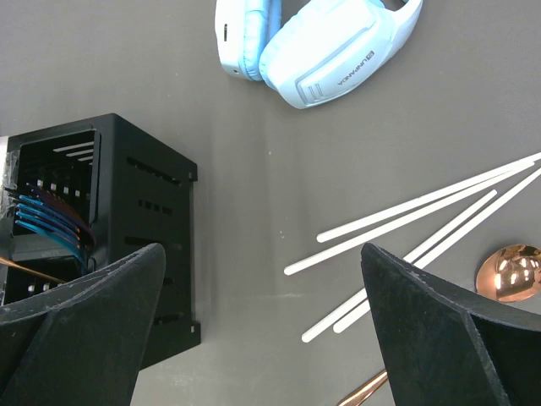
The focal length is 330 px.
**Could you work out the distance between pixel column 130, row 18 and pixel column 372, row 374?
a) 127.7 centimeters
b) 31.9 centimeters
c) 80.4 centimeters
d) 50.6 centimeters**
d

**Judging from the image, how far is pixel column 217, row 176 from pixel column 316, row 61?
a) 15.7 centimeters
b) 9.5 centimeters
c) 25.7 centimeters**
a

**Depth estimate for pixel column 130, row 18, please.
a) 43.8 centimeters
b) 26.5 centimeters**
a

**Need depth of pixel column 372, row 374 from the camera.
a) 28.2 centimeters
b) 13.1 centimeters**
a

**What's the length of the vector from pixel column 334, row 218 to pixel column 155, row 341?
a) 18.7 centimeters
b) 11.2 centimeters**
a

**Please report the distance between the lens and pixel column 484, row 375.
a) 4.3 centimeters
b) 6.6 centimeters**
b

